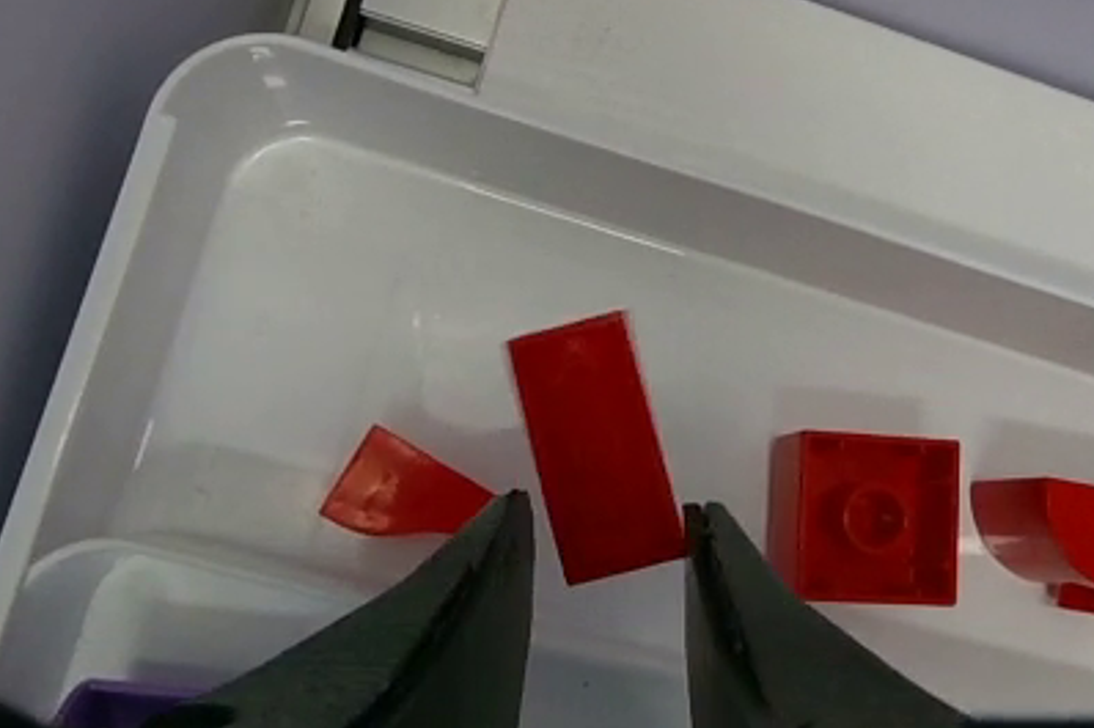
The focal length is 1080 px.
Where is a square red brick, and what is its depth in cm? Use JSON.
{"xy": [872, 517], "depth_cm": 20.5}
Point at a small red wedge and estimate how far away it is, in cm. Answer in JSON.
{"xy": [399, 482], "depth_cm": 20.5}
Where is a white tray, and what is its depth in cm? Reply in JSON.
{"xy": [213, 97], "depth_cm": 18.5}
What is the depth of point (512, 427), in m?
0.215
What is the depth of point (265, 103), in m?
0.199
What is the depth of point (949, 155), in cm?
24.1
